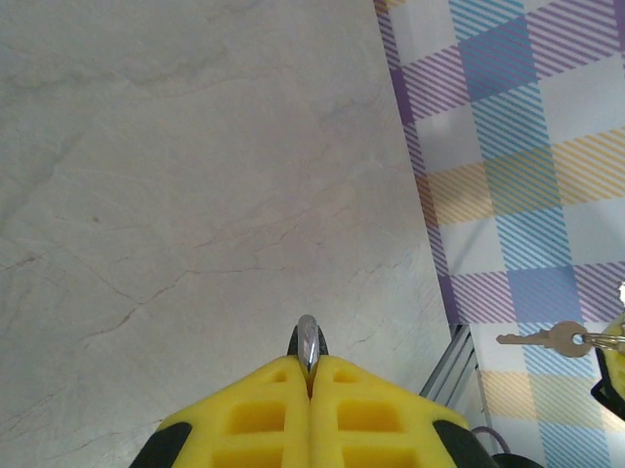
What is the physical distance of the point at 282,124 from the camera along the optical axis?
1.087ft

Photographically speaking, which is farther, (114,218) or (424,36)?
(424,36)

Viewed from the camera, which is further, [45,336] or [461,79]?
[461,79]

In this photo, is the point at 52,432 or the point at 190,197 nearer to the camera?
the point at 52,432

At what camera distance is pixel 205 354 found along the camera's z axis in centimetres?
24.0

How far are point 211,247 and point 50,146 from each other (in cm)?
10.6

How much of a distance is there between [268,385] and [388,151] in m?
0.453

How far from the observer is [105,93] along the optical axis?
8.37 inches

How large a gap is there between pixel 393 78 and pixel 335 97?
0.265 meters

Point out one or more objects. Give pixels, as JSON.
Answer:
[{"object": "key", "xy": [539, 337]}]

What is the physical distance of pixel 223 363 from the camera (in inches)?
9.83

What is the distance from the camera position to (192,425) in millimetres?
62

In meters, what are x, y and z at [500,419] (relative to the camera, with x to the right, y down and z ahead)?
(0.336, 0.321, 0.660)

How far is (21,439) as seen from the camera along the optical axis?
0.536 ft

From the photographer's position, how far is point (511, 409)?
64.6 cm

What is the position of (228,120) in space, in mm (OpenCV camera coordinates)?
(-58, -85, 283)

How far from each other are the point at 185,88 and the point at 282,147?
0.097 metres

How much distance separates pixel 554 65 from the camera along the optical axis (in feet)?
1.642
